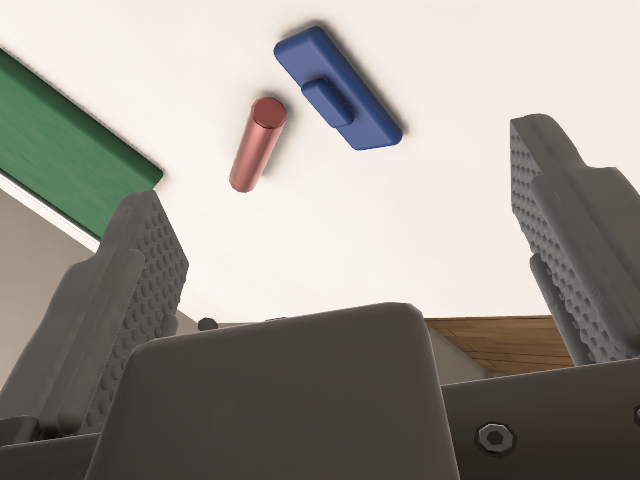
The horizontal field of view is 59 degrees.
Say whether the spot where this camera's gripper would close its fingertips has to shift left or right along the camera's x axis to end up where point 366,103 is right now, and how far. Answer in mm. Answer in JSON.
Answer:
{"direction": "right", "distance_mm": 23}

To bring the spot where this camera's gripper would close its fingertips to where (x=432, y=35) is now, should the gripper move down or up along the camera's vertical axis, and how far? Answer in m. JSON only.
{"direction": "up", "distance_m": 0.089}

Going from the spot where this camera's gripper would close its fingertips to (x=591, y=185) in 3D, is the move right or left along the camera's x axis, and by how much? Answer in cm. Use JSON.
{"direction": "right", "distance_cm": 5.0}

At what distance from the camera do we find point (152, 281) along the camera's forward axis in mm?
142

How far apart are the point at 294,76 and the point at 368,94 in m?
0.048

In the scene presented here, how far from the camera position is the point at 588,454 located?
62 millimetres

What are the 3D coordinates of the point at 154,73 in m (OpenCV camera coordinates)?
(-0.135, -0.136, 0.464)

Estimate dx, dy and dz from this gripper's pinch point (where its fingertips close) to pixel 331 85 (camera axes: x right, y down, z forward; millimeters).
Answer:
(3, -79, 175)

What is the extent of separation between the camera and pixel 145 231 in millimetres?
145

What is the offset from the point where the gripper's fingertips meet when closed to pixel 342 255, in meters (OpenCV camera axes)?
(0.019, 0.028, 0.423)

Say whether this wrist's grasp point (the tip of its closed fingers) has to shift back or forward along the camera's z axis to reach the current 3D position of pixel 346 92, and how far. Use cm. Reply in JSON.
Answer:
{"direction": "forward", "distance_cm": 17.3}

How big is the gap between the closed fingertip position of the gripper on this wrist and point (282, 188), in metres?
0.366

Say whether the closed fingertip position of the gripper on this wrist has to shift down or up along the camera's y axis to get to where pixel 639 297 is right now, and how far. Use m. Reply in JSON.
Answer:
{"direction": "down", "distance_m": 0.021}

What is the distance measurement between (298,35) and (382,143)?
8.3cm

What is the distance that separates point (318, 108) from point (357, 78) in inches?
1.21

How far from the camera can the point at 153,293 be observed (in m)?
0.143

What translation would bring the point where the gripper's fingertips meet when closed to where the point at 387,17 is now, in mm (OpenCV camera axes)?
(30, -100, 127)

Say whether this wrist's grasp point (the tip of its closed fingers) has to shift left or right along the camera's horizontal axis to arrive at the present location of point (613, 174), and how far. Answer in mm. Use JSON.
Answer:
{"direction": "right", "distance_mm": 55}

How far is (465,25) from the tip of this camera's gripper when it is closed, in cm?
15.3

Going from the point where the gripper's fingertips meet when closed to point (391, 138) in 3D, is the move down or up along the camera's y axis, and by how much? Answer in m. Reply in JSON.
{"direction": "up", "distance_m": 0.050}
